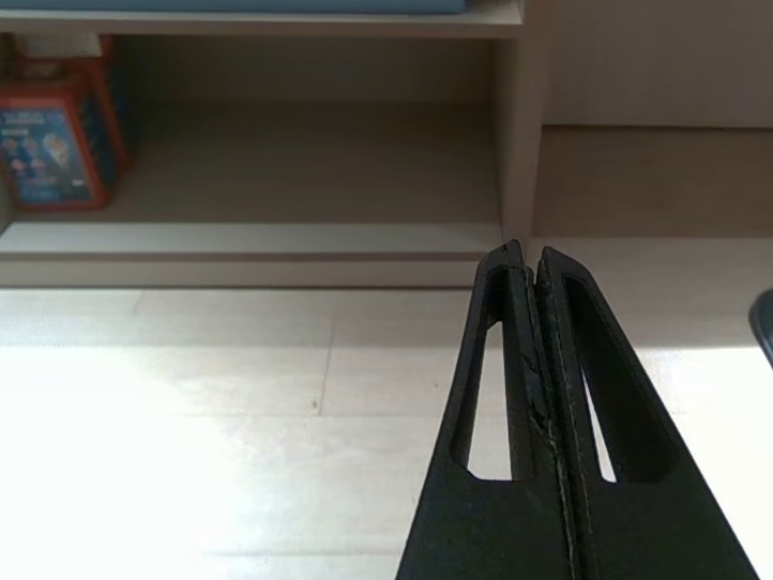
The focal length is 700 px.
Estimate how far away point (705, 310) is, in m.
1.099
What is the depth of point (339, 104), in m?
1.396
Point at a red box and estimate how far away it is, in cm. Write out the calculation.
Location: (40, 115)
Edges: (28, 79), (71, 209)
Size in the image = sqrt((71 - 28)**2 + (209 - 79)**2) = 137 px
True size ~ 20.1 cm
Depth = focal length * true size / size in the image = 700 * 20.1 / 137 = 102.7 cm
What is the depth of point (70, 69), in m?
1.063
